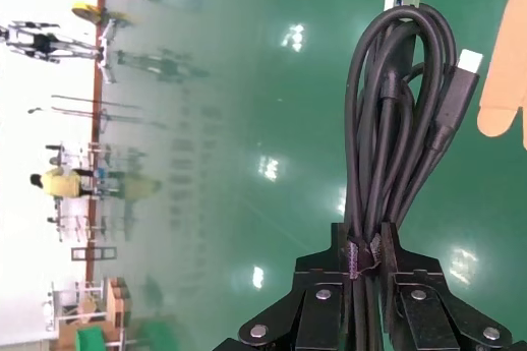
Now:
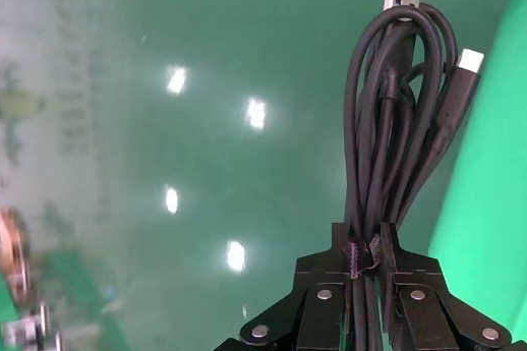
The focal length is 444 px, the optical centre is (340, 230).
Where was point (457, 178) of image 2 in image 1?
out of view
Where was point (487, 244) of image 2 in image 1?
out of view
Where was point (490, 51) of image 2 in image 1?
out of view
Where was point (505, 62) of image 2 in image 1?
out of view
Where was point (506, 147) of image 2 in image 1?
out of view
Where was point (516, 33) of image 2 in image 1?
out of view
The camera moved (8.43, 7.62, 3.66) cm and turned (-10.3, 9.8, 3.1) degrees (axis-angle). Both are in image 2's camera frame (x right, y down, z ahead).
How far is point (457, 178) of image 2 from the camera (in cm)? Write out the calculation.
Match in image 1: out of view, so can't triangulate
Depth by eye ≈ 45.6 cm
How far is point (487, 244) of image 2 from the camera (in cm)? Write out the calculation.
Match in image 1: out of view, so can't triangulate
Depth by eye ≈ 44.4 cm
